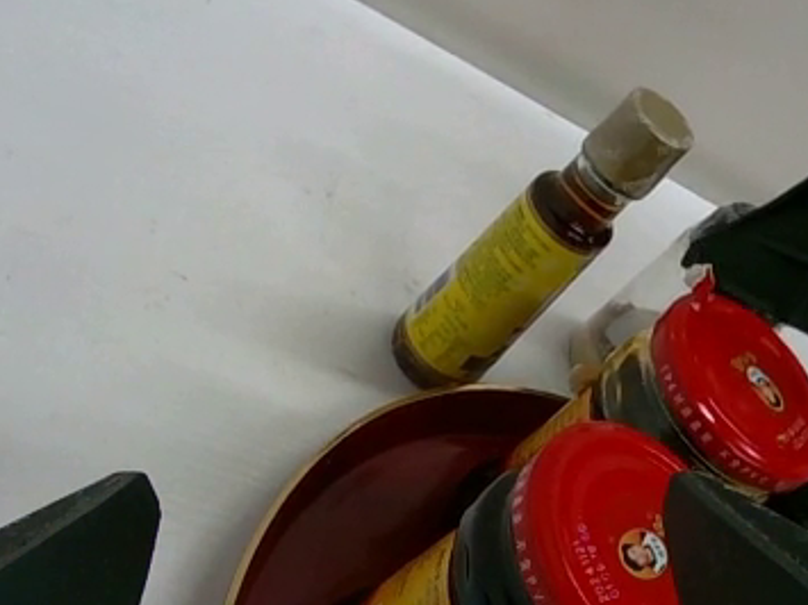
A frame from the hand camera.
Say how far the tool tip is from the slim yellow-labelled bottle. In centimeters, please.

About 18.9 centimeters.

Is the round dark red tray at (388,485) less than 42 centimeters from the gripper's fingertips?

Yep.

